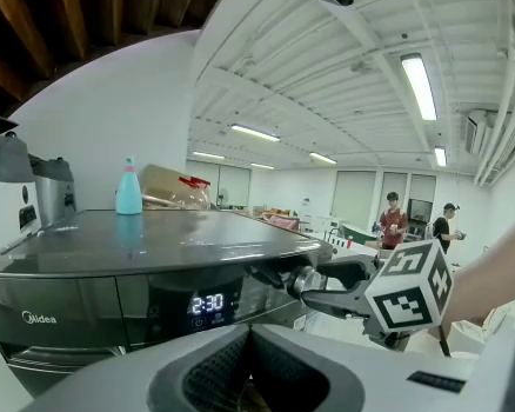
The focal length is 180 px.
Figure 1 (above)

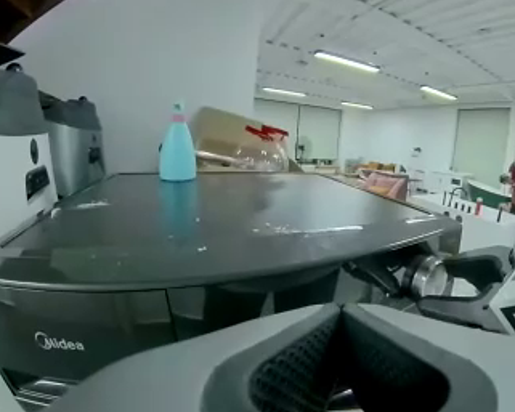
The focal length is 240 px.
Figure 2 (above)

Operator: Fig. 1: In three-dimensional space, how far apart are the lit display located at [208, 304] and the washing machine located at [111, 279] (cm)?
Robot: 11.4 centimetres
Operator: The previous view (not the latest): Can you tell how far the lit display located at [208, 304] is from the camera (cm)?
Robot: 19.0 centimetres
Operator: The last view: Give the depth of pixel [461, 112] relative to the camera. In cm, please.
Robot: 349.6 centimetres
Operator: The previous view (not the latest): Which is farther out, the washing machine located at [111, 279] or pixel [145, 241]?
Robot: pixel [145, 241]
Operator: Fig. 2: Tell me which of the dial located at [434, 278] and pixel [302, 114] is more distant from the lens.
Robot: pixel [302, 114]
